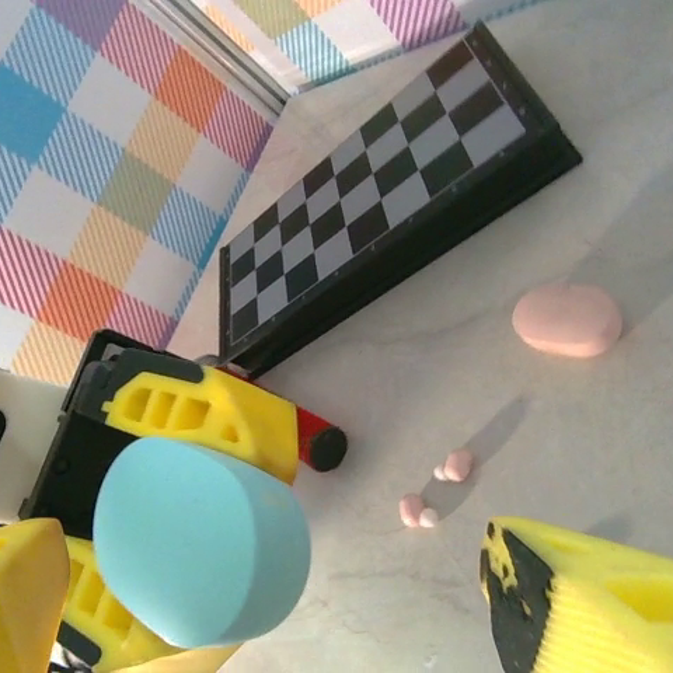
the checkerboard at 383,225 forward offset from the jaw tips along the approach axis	393 millimetres.
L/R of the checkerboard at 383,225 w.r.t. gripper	Right.
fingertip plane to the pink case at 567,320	229 millimetres.
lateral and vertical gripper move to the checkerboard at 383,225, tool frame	Right 97 millimetres; down 47 millimetres.
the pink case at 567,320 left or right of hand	Right.
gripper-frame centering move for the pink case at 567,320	Right 177 millimetres; down 61 millimetres.
